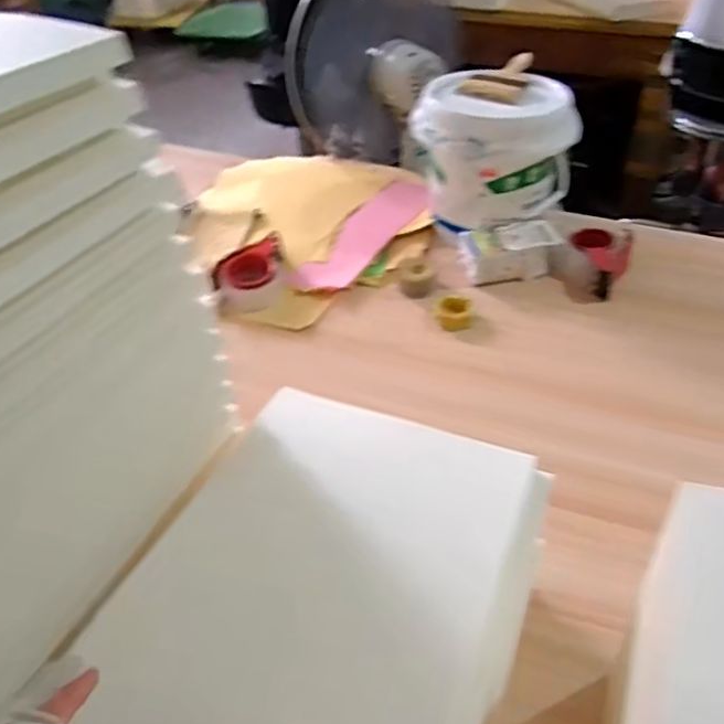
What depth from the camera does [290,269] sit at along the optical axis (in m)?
1.167

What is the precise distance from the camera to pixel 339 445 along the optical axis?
25.45 inches

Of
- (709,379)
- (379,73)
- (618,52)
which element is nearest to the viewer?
(709,379)

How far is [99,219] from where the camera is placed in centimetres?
50.5

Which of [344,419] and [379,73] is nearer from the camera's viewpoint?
[344,419]

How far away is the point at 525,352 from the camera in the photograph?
3.706 feet

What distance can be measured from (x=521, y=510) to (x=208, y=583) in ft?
0.840

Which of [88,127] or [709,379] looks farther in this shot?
[709,379]

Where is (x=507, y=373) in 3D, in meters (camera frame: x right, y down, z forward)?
(0.247, 0.020, 1.137)

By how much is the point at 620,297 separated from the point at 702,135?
4.861 ft

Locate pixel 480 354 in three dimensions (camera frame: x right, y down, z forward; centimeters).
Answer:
(20.2, -1.2, 114.1)

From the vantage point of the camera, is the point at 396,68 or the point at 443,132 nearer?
the point at 443,132

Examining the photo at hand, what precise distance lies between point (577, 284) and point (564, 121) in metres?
0.268

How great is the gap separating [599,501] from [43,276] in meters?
0.893

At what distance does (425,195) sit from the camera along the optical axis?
4.246ft

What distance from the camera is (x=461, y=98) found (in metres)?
1.118

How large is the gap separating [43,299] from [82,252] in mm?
45

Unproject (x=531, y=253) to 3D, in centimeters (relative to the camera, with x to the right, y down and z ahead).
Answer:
(28.3, -18.1, 111.6)

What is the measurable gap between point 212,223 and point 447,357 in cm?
49.0

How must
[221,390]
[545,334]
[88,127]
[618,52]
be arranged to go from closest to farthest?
1. [88,127]
2. [221,390]
3. [545,334]
4. [618,52]

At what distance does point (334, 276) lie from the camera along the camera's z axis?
1152 millimetres

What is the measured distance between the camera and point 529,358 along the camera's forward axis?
112.9 cm

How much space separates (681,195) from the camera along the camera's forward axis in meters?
2.465
